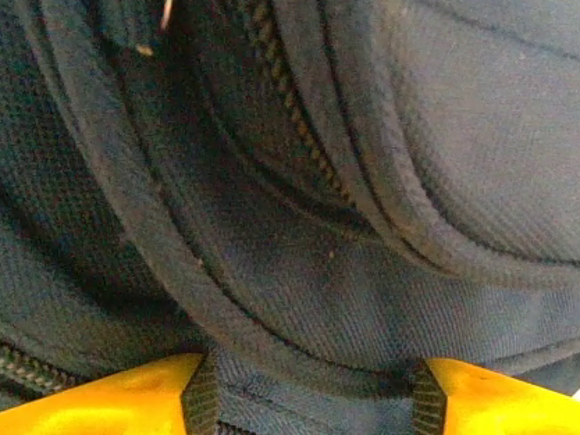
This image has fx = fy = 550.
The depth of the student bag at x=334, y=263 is nine centimetres.
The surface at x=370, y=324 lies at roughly nine centimetres from the camera.
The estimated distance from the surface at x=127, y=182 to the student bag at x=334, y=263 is four centimetres.
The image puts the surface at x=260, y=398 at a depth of ten centimetres.
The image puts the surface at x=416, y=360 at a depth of ten centimetres.
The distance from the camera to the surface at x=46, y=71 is six centimetres.
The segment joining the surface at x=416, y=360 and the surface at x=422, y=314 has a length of one centimetre.
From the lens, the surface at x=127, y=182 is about seven centimetres away.
